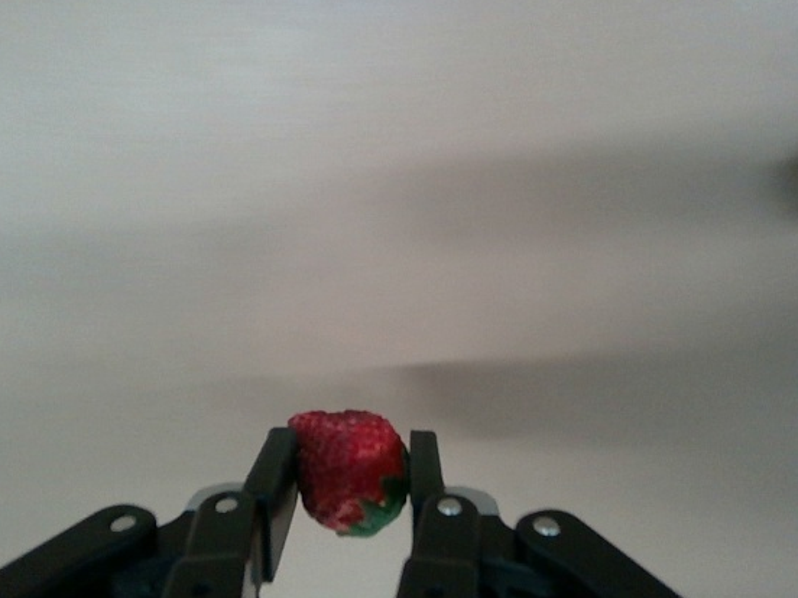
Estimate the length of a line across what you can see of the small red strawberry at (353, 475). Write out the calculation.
Actual size ≈ 3.3 cm
Edge pixels: (342, 411), (365, 536)
Apparent size = sqrt((365 - 342)^2 + (536 - 411)^2) = 127 px
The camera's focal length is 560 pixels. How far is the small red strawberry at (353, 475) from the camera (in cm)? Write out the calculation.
Depth = focal length * actual size / apparent size = 560 * 3.3 / 127 = 14.6 cm
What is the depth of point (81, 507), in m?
0.251
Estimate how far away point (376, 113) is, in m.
0.188
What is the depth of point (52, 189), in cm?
21.3
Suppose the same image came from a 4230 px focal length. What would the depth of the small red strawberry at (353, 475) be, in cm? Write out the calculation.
Depth = focal length * actual size / apparent size = 4230 * 3.3 / 127 = 109.9 cm
